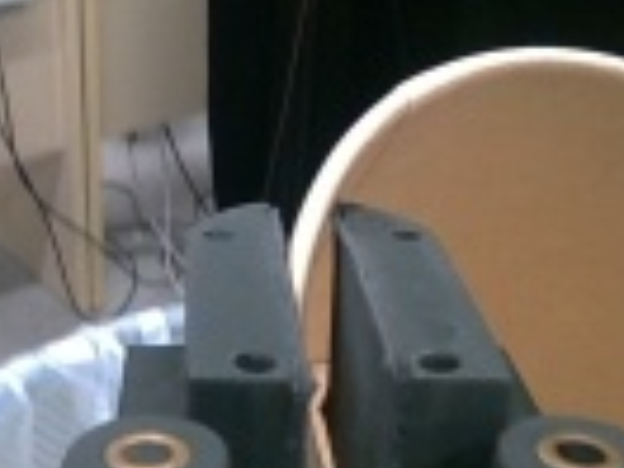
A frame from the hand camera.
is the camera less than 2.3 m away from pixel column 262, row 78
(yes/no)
yes

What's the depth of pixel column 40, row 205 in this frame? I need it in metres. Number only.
1.65

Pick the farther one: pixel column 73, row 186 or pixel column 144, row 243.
pixel column 144, row 243

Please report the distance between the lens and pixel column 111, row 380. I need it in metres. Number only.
0.26

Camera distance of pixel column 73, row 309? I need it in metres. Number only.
1.79

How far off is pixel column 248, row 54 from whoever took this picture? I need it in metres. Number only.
1.43

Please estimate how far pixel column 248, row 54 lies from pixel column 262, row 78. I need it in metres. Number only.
0.05

